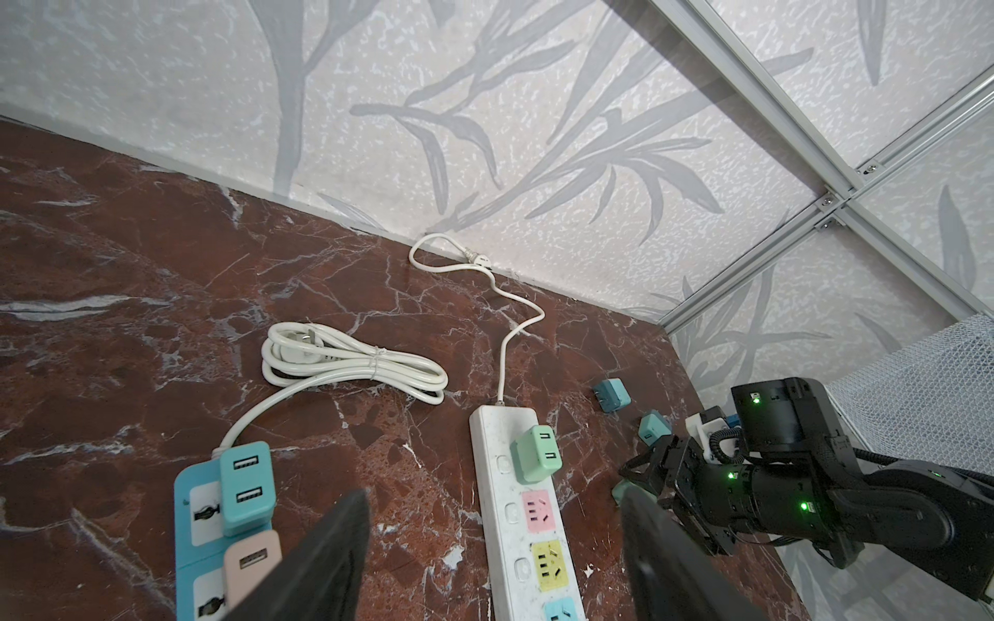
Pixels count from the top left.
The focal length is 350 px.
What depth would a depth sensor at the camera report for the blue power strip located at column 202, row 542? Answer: 21.7 centimetres
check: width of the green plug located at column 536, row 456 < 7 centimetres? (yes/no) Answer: Yes
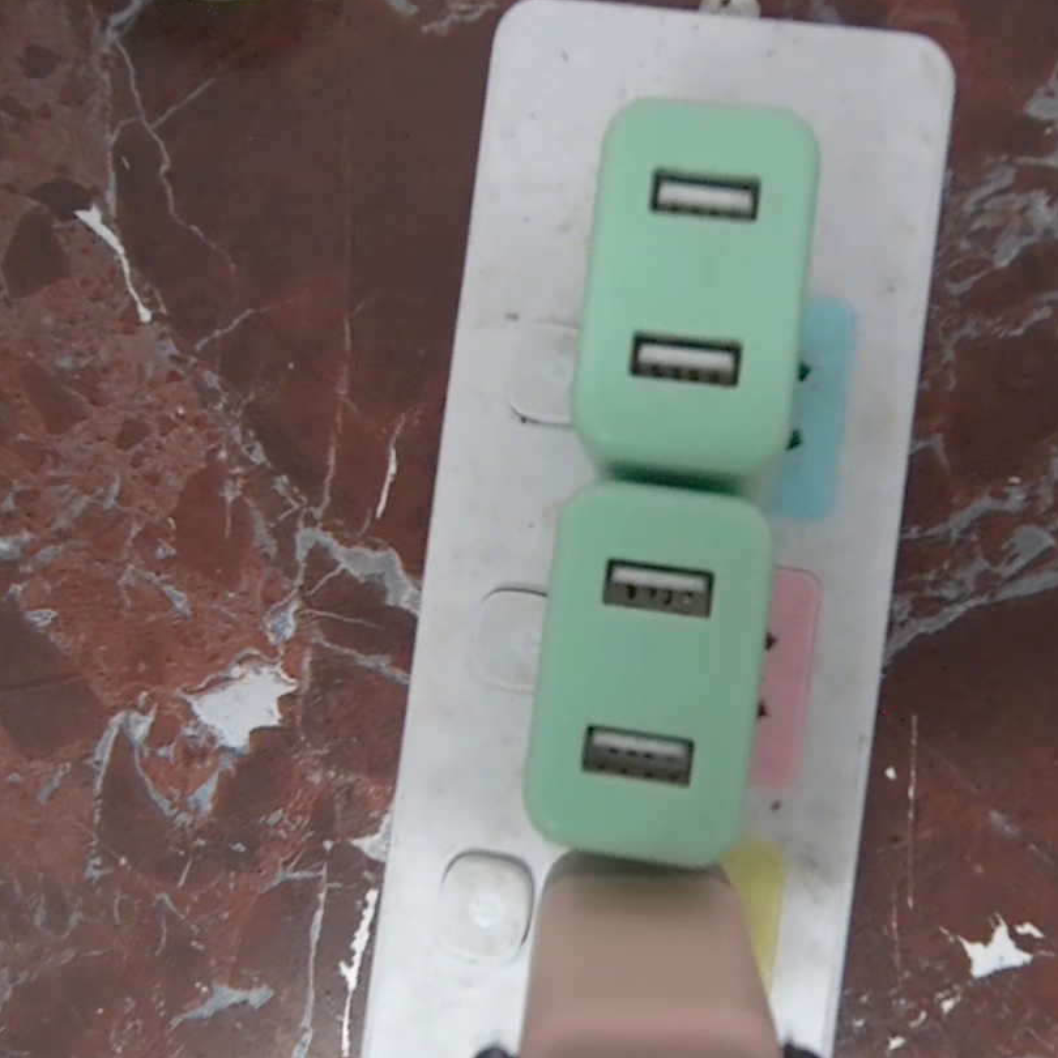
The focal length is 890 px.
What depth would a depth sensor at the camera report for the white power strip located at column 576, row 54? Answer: 14.9 centimetres
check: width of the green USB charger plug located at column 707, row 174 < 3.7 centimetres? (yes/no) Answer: Yes
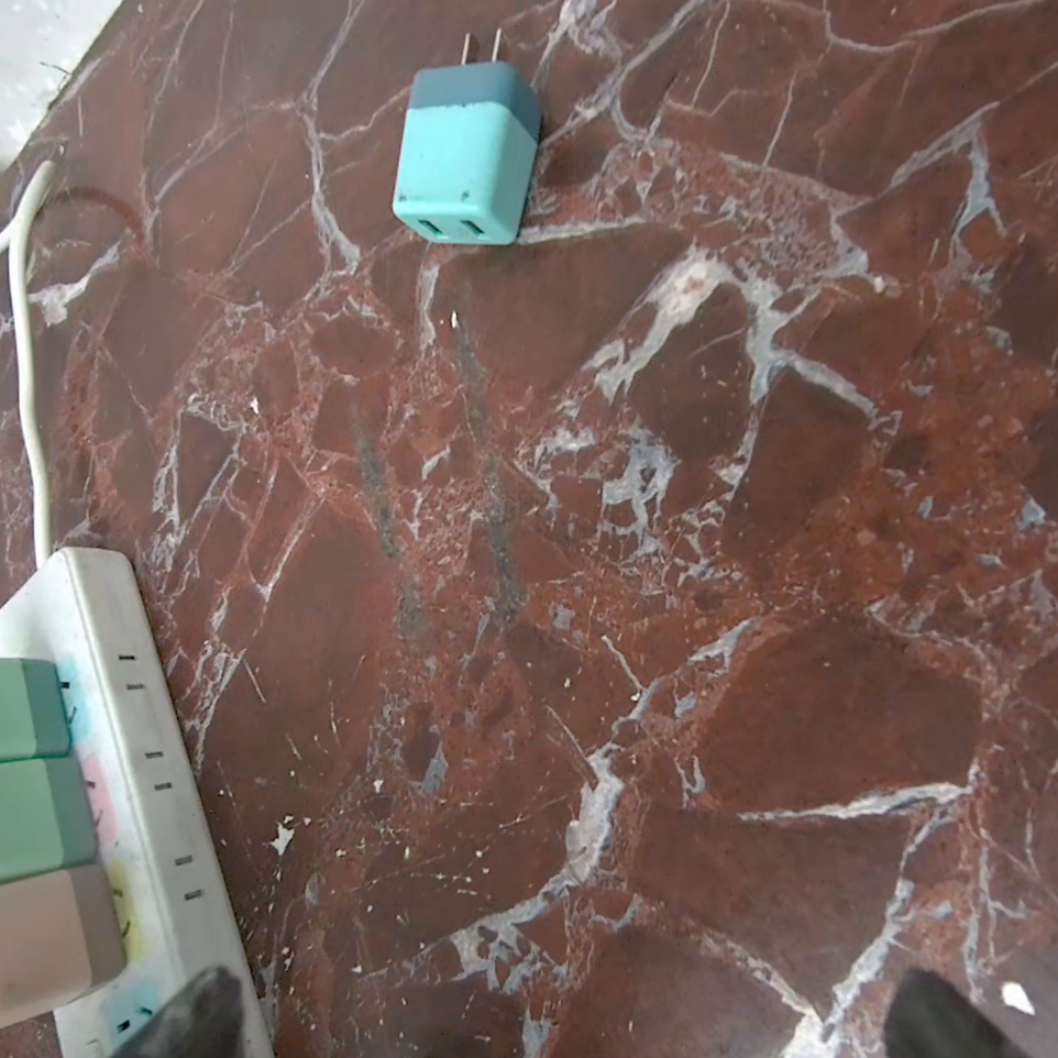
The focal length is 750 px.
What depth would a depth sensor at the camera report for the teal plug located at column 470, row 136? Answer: 24.1 centimetres
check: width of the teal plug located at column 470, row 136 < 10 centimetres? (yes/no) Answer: Yes
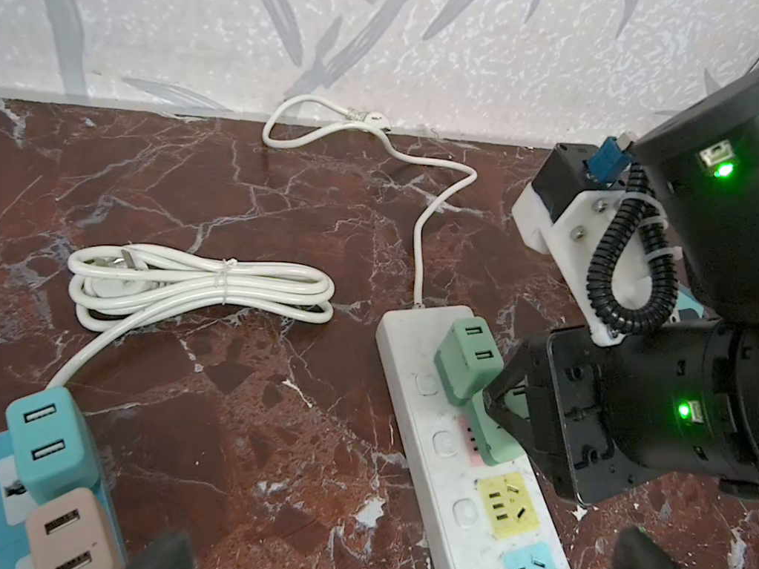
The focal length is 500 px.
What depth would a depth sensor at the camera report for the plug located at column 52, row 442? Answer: 23.0 centimetres
